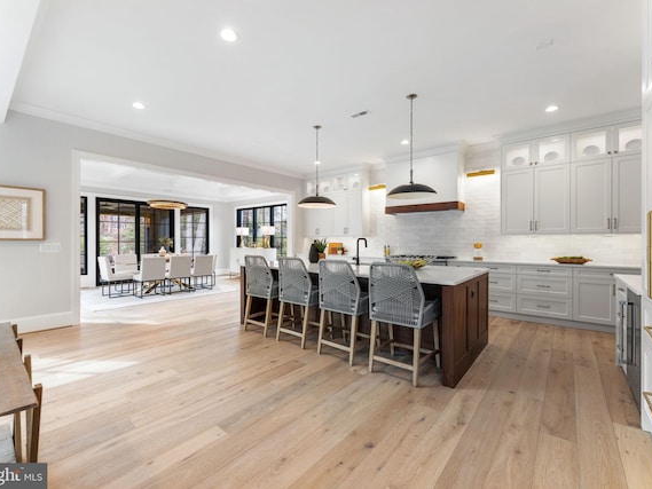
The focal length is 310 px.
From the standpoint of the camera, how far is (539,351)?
10.5 feet

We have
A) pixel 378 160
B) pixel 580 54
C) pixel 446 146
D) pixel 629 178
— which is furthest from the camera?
pixel 378 160

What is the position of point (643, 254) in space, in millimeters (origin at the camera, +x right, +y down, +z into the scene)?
(1880, 61, 1797)

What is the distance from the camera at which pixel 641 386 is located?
1.90m

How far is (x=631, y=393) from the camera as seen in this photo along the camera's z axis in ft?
7.40

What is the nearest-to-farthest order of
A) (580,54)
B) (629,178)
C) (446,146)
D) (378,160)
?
(580,54) → (629,178) → (446,146) → (378,160)

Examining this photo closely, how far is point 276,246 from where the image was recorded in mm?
9791

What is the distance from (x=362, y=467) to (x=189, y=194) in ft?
31.3

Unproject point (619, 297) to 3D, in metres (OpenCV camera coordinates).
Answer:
(2.58, 0.46, 2.68)

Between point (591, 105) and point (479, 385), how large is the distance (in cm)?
360

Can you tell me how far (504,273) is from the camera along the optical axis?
454 centimetres

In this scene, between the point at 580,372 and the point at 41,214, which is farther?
the point at 41,214

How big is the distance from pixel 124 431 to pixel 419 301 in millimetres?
2132

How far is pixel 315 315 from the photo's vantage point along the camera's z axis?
3990mm

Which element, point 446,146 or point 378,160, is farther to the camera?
point 378,160

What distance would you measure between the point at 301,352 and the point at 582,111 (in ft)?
14.6

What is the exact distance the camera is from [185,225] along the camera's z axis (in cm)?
994

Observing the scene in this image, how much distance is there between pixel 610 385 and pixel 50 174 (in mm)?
6281

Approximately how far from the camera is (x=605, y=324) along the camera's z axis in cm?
379

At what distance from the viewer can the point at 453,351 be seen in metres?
2.44

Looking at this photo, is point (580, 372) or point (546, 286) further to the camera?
point (546, 286)

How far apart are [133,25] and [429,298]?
3.27m

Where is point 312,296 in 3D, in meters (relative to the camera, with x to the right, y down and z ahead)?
(-0.14, 0.55, 3.34)
